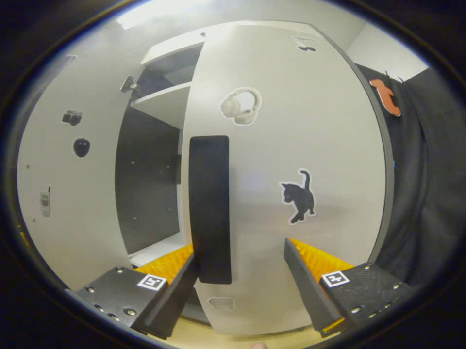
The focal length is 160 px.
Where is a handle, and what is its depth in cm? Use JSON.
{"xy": [209, 208], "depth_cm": 11.9}
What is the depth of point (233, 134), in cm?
16.3
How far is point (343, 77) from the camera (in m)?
0.16
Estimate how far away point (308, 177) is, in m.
0.15
